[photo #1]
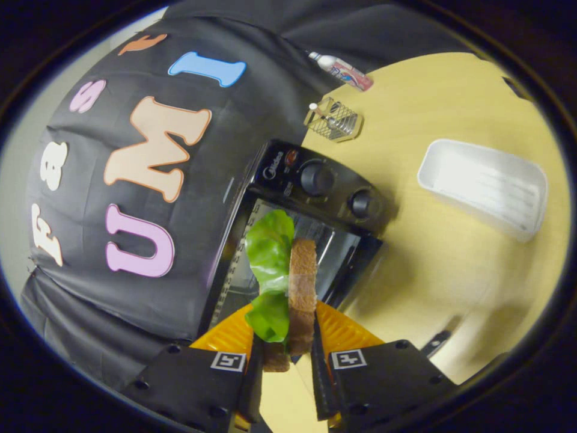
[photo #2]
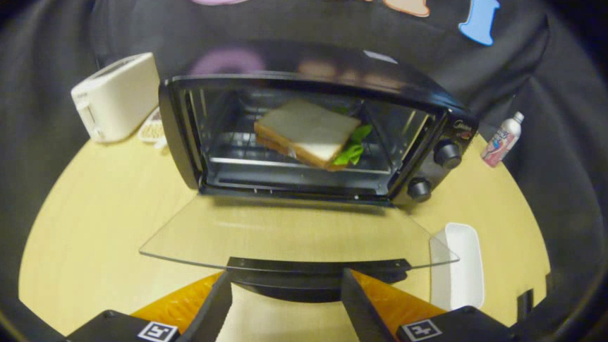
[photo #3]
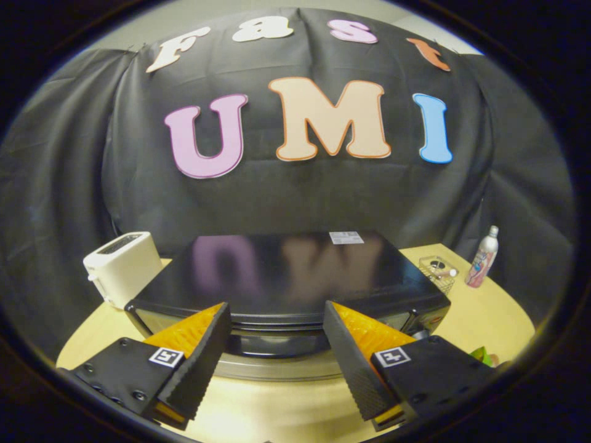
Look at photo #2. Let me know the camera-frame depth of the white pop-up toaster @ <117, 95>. approximately 309 millimetres
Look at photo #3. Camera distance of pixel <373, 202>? approximately 603 millimetres
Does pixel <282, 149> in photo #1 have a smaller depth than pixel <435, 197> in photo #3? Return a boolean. true
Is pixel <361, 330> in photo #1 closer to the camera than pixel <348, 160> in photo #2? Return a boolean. true
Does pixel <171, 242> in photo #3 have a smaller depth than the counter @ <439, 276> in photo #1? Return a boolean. false
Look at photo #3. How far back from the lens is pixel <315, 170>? approximately 569 millimetres
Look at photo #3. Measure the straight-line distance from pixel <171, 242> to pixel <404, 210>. approximately 830 millimetres
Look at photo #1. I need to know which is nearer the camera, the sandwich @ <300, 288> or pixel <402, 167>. the sandwich @ <300, 288>
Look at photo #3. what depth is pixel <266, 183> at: approximately 582 millimetres
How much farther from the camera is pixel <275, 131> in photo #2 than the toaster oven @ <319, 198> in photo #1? 91 millimetres
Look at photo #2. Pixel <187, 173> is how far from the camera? approximately 259 millimetres
